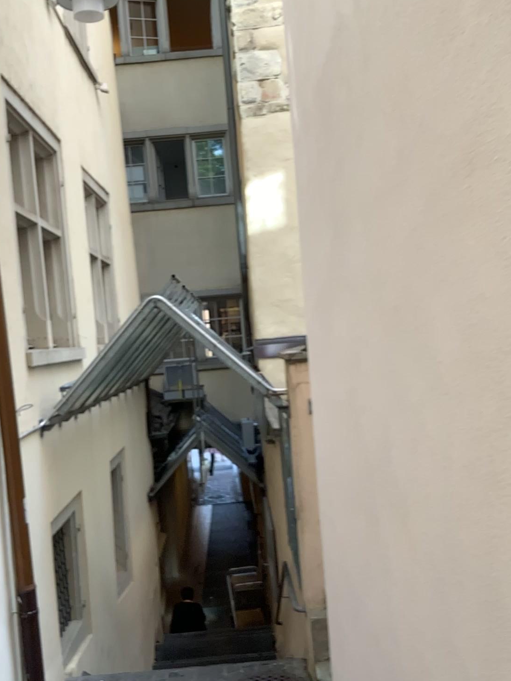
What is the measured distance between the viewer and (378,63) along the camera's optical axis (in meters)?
1.80

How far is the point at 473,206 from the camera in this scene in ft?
4.05

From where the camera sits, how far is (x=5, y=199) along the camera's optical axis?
4.45m

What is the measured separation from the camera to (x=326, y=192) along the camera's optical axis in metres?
2.79

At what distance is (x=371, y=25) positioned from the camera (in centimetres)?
184

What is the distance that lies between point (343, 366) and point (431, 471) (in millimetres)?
1048

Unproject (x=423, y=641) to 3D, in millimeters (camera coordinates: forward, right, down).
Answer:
(1754, 400, 715)

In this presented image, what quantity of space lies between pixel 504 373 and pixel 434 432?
433 mm

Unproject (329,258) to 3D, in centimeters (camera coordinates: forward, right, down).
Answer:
(278, 27, -30)

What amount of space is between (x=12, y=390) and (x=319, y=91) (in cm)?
255

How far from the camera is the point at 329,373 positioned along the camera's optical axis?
9.67ft

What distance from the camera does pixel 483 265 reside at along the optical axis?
1.20 meters

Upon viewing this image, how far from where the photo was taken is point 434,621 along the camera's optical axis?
1.65 metres

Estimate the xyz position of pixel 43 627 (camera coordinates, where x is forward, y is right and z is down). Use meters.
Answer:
(4.46, -1.29, 1.76)

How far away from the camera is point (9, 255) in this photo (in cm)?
443

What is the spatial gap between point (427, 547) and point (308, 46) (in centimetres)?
209

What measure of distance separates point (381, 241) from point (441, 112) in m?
0.57
